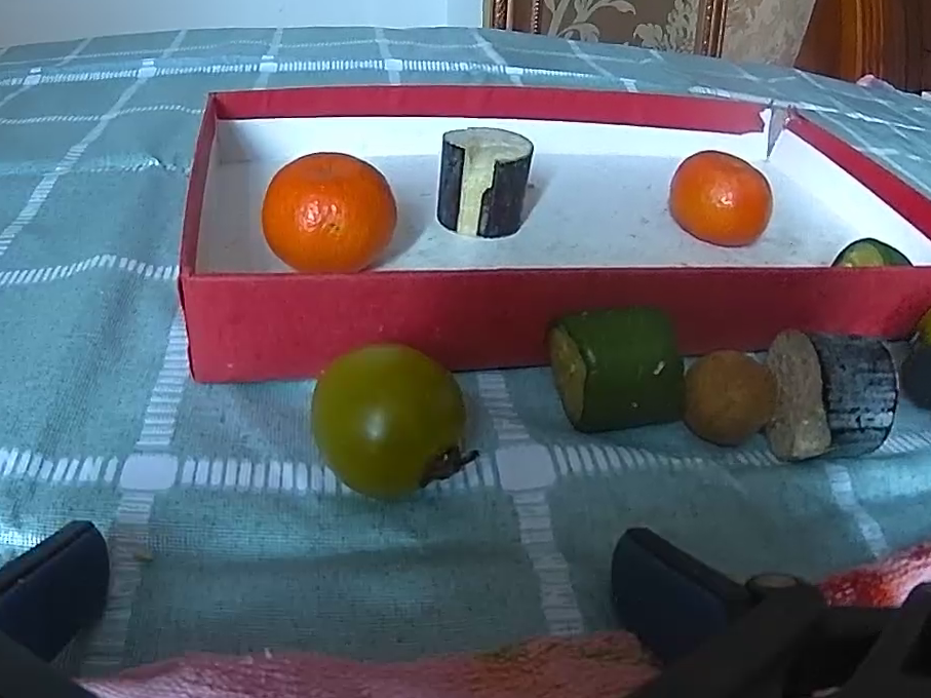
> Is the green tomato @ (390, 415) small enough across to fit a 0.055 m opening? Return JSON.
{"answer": true}
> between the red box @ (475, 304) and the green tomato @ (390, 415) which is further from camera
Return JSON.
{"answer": "red box"}
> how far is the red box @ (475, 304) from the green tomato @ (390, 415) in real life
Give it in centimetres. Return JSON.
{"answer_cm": 5.3}
